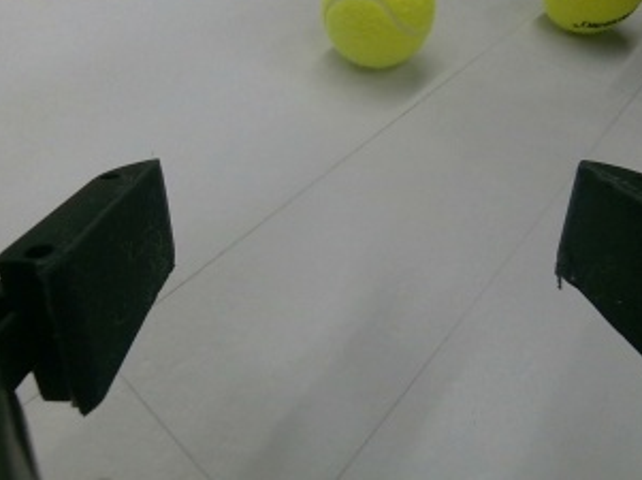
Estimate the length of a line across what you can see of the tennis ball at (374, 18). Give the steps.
True size ≈ 5.9 cm
Opposite edges: (325, 18), (431, 18)
Apparent size = 431 − 325 = 106 px
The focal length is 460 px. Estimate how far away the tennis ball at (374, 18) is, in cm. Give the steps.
Depth = focal length × true size ÷ apparent size = 460 × 5.9 ÷ 106 = 25.6 cm
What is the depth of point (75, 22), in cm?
31.2
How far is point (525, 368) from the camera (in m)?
0.17
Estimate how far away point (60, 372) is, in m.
0.07
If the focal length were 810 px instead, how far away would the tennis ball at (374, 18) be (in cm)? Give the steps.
Depth = focal length × true size ÷ apparent size = 810 × 5.9 ÷ 106 = 45.1 cm
